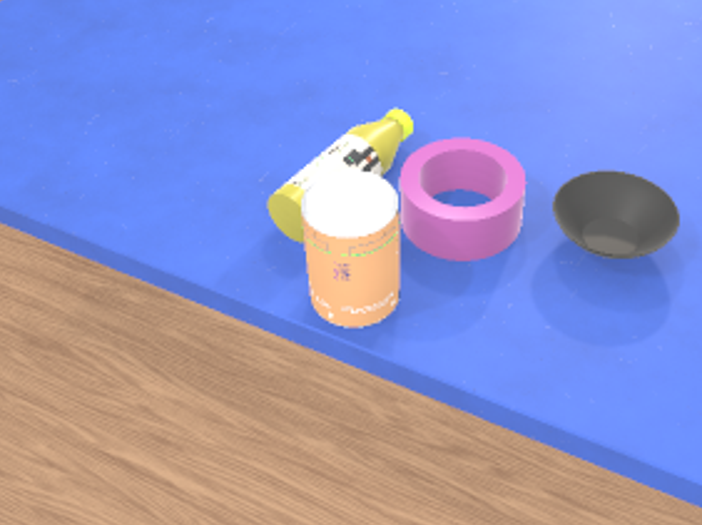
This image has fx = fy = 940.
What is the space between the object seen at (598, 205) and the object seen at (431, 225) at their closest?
2.5 centimetres.

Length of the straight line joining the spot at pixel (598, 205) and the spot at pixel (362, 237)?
25.9 centimetres.

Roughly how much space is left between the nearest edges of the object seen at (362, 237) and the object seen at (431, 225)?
4.0 centimetres.

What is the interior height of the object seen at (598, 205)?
3.1 centimetres.

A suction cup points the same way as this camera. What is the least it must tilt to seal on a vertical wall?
46°.

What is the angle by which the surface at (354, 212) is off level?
0°.

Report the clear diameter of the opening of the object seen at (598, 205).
10.3 centimetres.

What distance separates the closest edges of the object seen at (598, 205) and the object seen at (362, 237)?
14.0 centimetres.

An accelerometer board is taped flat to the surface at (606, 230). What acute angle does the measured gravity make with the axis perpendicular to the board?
2°.

